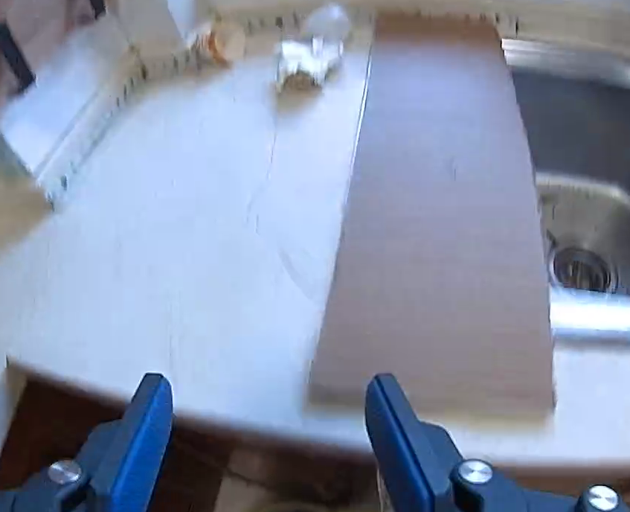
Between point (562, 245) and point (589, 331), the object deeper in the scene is point (562, 245).
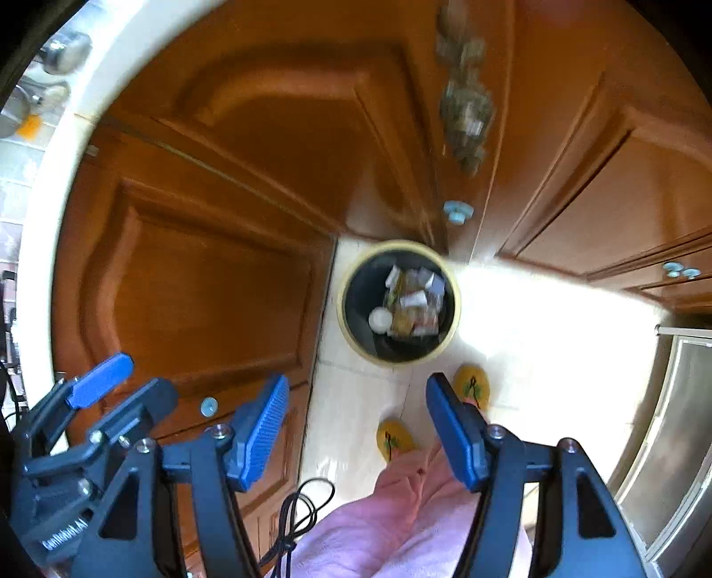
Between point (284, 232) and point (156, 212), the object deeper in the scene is point (284, 232).
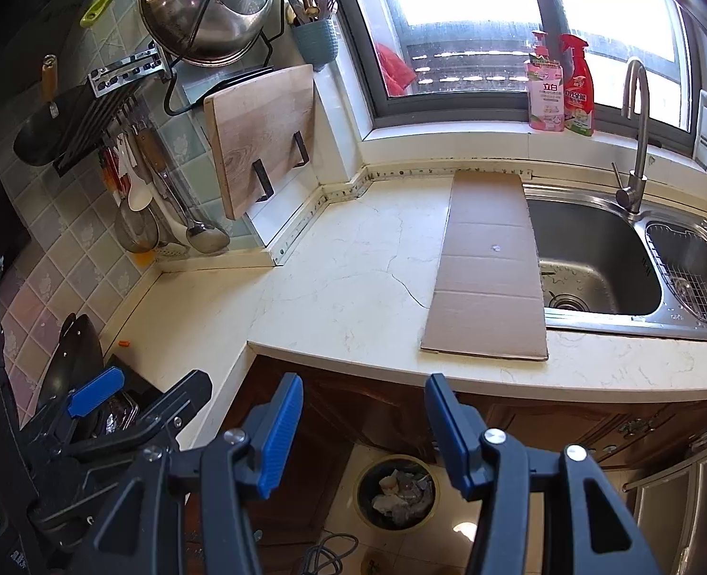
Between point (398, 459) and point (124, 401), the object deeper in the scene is point (398, 459).
